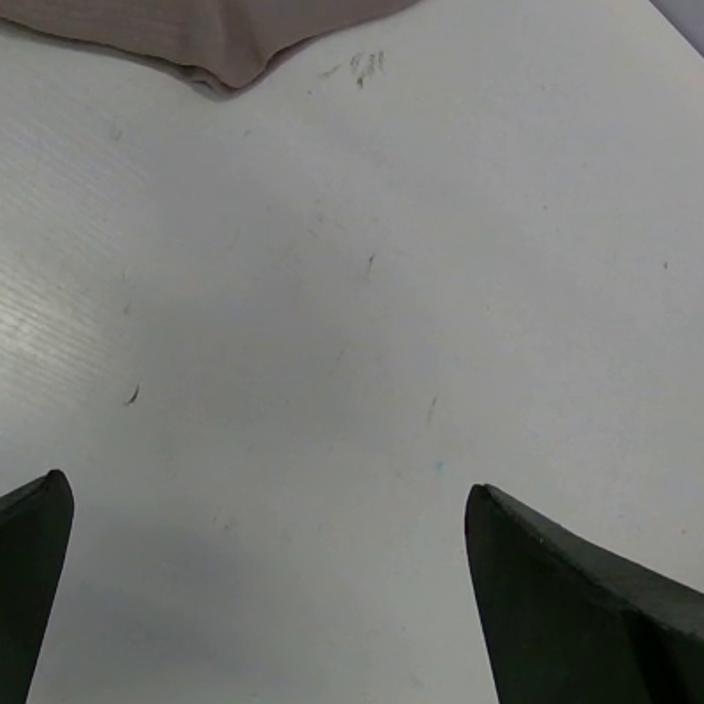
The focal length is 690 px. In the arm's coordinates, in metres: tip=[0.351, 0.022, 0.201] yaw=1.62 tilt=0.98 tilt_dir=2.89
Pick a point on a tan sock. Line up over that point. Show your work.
Tan sock: at (220, 32)
Spot straight below the gripper: (118, 463)
Offset right in the picture ≈ 0.038 m
Offset up in the picture ≈ 0.205 m
Picture right, in the arm's axes = (cos(yaw), sin(yaw)) = (cos(1.62), sin(1.62)) = (-0.049, 0.999)
Picture up, in the arm's axes = (-sin(yaw), cos(yaw)) = (-0.999, -0.049)
Move = offset right * picture right + offset up * picture up = 0.038 * (-0.049, 0.999) + 0.205 * (-0.999, -0.049) = (-0.207, 0.028) m
New position = tip + move = (0.351, 0.022) + (-0.207, 0.028) = (0.144, 0.050) m
Length of the move = sqrt((-0.207)^2 + 0.028^2) = 0.209 m
Lined up already (within 0.02 m)? 0.209 >= 0.02, so no
